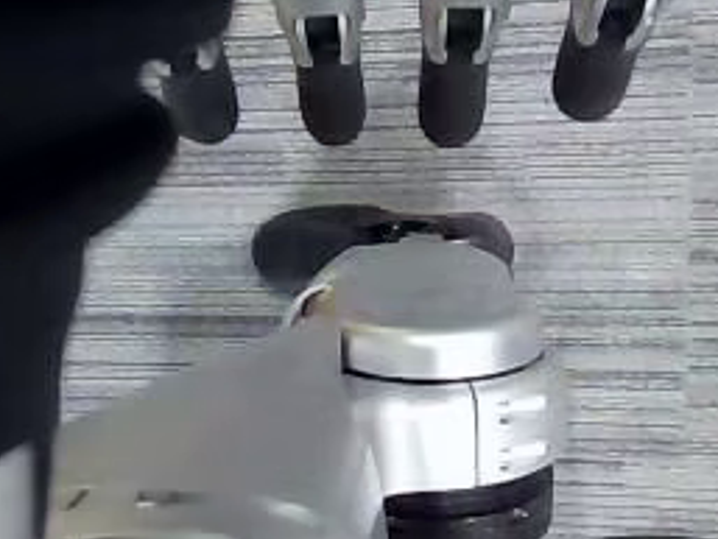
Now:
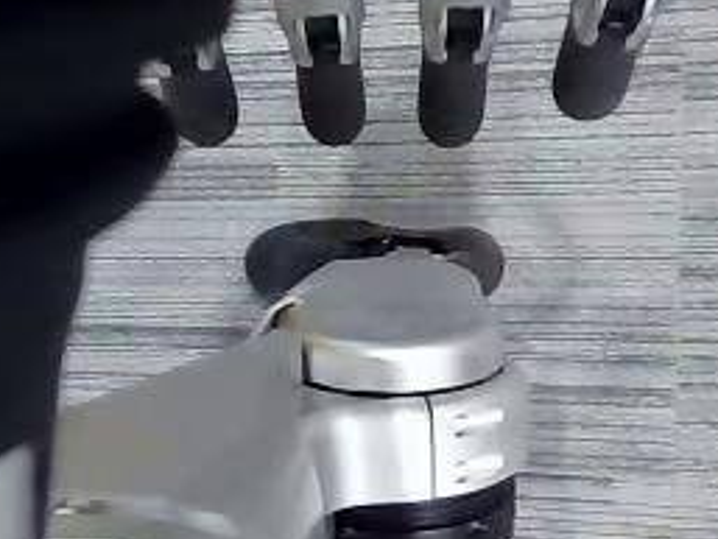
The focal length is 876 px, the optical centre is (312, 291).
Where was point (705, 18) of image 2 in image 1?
[715, 0]
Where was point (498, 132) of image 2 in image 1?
[505, 117]
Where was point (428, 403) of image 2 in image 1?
[472, 390]
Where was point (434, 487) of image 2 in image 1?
[478, 474]
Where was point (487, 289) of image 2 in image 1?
[509, 273]
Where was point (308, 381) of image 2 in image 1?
[348, 368]
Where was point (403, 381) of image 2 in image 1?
[445, 367]
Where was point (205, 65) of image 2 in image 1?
on the gripper
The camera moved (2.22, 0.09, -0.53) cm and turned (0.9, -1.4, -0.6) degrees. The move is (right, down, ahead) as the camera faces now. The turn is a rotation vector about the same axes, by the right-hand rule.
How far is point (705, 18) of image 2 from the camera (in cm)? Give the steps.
In image 1: (715, 0)
Lens distortion: small
Corrected for the turn = (715, 0) rotated by (-0.9, 1.4, 0.6) degrees = (742, 16)
Parallax in x = 742 - 705 = 37 px
Pixels from centre = 742 - 312 = 430 px
Depth = (focal length × move right - pixels from centre × move ahead) / parallax = (876 × 2.22 - 430 × (-0.53)) / 37 = (1944.72 - (-227.9)) / 37 = 2172.62 / 37 = 58.7 cm
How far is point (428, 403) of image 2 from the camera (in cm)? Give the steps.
In image 1: (472, 390)
Lens distortion: small
Corrected for the turn = (472, 390) rotated by (-0.9, 1.4, 0.6) degrees = (493, 406)
Parallax in x = 493 - 428 = 65 px
Pixels from centre = 493 - 312 = 181 px
Depth = (focal length × move right - pixels from centre × move ahead) / parallax = (876 × 2.22 - 181 × (-0.53)) / 65 = (1944.72 - (-95.93)) / 65 = 2040.65 / 65 = 31.4 cm
